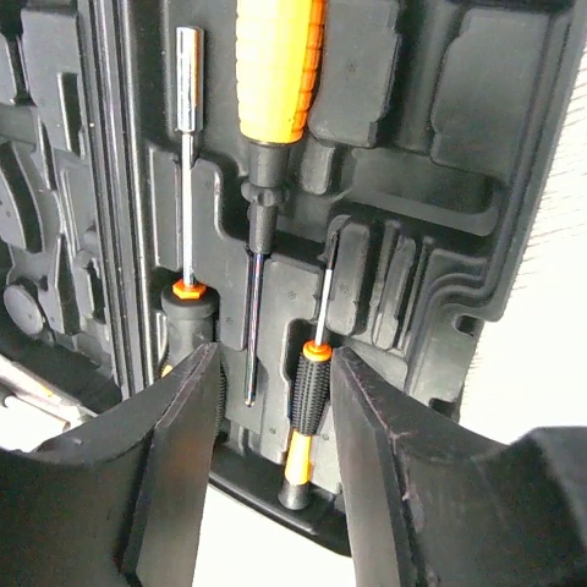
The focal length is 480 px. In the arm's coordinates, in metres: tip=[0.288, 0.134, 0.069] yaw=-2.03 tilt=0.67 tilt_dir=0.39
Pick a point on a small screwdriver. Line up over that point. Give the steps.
Small screwdriver: at (313, 378)
Where the gripper would land: (322, 313)
Gap right in the picture ≈ -0.002 m
Gap up in the picture ≈ -0.028 m
Picture right, in the arm's axes = (cos(yaw), sin(yaw)) = (cos(-2.03), sin(-2.03)) = (-0.443, -0.896)
Picture up, in the arm's axes = (-sin(yaw), cos(yaw)) = (0.896, -0.443)
Move = gap right × picture right + gap up × picture up = -0.002 × (-0.443, -0.896) + (-0.028) × (0.896, -0.443) = (-0.024, 0.014) m
Target = tip + move = (0.288, 0.134) + (-0.024, 0.014) = (0.264, 0.148) m
Distance to move = √((-0.024)² + 0.014²) = 0.028 m
Lined up before moving (within 0.02 m)? 0.028 ≥ 0.02, so no
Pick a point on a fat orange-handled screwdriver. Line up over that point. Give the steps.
Fat orange-handled screwdriver: at (278, 31)
Where the gripper would land: (322, 313)
Gap right in the picture ≈ -0.011 m
Gap up in the picture ≈ 0.090 m
Picture right, in the arm's axes = (cos(yaw), sin(yaw)) = (cos(-2.03), sin(-2.03)) = (-0.443, -0.896)
Picture up, in the arm's axes = (-sin(yaw), cos(yaw)) = (0.896, -0.443)
Move = gap right × picture right + gap up × picture up = -0.011 × (-0.443, -0.896) + 0.090 × (0.896, -0.443) = (0.086, -0.030) m
Target = tip + move = (0.288, 0.134) + (0.086, -0.030) = (0.374, 0.104) m
Distance to move = √(0.086² + (-0.030)²) = 0.091 m
Lined up before moving (within 0.02 m)? 0.091 ≥ 0.02, so no
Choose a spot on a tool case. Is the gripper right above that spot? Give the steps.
Tool case: at (38, 103)
Where the gripper would land: (322, 313)
Gap right in the picture ≈ -0.133 m
Gap up in the picture ≈ 0.069 m
Picture right, in the arm's axes = (cos(yaw), sin(yaw)) = (cos(-2.03), sin(-2.03)) = (-0.443, -0.896)
Picture up, in the arm's axes = (-sin(yaw), cos(yaw)) = (0.896, -0.443)
Move = gap right × picture right + gap up × picture up = -0.133 × (-0.443, -0.896) + 0.069 × (0.896, -0.443) = (0.121, 0.089) m
Target = tip + move = (0.288, 0.134) + (0.121, 0.089) = (0.409, 0.223) m
Distance to move = √(0.121² + 0.089²) = 0.150 m
Lined up (within 0.02 m)? 0.150 ≥ 0.02, so no
